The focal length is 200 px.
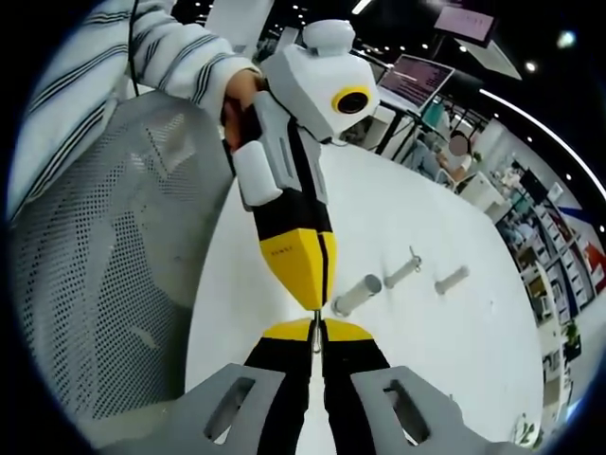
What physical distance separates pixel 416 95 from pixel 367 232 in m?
0.590

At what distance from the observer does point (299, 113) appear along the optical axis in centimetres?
11.9

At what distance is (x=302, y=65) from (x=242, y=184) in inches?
3.07

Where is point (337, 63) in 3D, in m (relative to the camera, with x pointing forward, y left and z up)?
(0.088, -0.015, 0.100)

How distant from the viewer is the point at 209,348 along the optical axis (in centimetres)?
13.8

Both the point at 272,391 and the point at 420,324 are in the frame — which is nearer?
the point at 272,391

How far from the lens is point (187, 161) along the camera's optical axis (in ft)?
0.603

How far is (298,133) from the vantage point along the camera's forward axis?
0.135m

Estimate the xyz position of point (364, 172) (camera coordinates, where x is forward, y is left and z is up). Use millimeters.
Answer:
(445, -120, 136)

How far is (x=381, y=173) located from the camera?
479 millimetres

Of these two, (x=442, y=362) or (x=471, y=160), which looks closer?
(x=442, y=362)

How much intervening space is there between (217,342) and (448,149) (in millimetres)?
2410

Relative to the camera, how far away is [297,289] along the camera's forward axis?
0.342 ft

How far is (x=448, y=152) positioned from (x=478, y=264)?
1.936 metres

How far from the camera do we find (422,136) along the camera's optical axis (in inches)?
94.94

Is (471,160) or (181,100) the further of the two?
(471,160)

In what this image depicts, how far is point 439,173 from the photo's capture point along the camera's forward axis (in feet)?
5.764

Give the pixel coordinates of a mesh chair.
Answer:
[105, 285]

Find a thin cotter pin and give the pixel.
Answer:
(316, 334)
